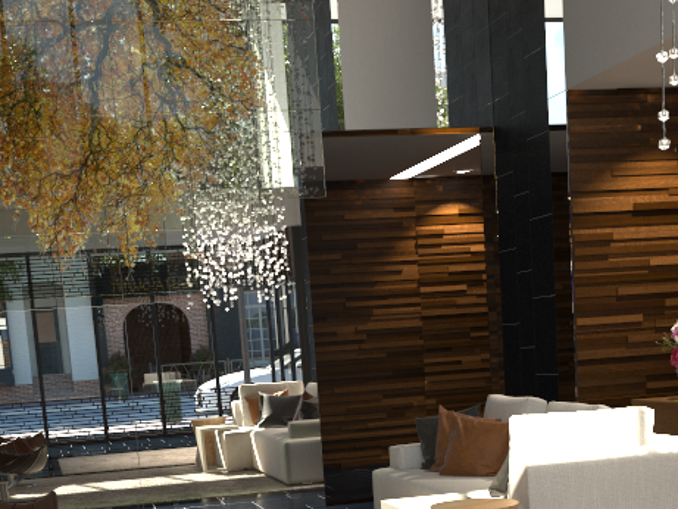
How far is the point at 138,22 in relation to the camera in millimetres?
8763

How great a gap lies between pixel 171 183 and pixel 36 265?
1037mm

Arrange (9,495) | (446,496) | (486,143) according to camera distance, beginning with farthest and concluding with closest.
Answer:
1. (486,143)
2. (9,495)
3. (446,496)

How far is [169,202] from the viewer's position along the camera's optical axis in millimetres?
8712

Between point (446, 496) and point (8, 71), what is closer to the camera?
point (446, 496)

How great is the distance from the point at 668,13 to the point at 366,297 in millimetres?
5862

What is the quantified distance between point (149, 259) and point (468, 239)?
17.2ft

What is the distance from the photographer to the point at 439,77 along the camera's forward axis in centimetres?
1020

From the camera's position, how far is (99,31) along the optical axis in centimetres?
870

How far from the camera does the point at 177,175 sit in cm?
874

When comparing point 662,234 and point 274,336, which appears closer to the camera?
point 662,234

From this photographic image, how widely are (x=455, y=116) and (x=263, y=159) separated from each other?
195 centimetres

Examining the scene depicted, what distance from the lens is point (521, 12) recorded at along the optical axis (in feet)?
31.8

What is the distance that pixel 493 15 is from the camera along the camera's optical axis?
403 inches

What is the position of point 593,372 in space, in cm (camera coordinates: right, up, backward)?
(176, -80, -883)

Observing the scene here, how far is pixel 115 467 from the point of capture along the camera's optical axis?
938 cm

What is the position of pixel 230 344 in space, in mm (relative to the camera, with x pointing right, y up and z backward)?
(-817, -671, -9653)

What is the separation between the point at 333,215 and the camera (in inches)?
509

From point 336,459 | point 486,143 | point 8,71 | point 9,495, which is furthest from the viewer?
point 336,459

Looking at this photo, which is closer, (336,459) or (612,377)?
(612,377)

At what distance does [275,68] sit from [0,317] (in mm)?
2605

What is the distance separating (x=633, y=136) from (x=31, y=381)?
455 centimetres

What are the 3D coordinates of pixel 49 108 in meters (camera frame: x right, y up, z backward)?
(-1.84, 0.89, -8.59)
